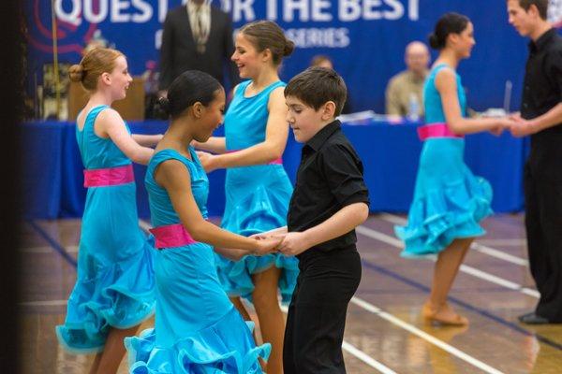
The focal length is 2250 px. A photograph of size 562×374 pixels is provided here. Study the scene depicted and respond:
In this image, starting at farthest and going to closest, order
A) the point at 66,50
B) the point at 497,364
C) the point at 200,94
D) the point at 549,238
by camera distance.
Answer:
the point at 66,50 → the point at 549,238 → the point at 497,364 → the point at 200,94

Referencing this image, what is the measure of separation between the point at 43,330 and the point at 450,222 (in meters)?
5.84

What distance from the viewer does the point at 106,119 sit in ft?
31.5

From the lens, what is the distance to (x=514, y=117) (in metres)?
13.7

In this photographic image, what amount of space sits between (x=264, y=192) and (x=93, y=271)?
1.01m

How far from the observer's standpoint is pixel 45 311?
9.39 meters

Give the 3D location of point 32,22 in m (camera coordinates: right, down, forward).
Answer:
(-0.49, -0.33, 4.46)

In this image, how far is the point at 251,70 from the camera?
34.3 ft

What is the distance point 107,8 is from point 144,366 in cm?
1607

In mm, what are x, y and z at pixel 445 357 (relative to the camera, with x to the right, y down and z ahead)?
(884, 919, 12086)

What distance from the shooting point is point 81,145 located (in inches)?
394

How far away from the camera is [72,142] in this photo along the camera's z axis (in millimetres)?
20812

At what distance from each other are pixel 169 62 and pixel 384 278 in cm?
352

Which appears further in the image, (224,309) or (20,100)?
(224,309)

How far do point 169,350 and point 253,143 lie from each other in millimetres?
2621

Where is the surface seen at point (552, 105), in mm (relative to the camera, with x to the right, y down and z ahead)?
(1654, -500, 13711)

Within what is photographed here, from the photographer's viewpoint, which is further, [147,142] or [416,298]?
[416,298]

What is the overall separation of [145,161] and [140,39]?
14844 millimetres

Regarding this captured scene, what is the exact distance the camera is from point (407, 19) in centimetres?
2464

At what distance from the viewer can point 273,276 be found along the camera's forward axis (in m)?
10.4

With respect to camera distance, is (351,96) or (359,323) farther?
(351,96)

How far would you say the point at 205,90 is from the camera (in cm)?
814

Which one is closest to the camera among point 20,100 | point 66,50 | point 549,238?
point 20,100
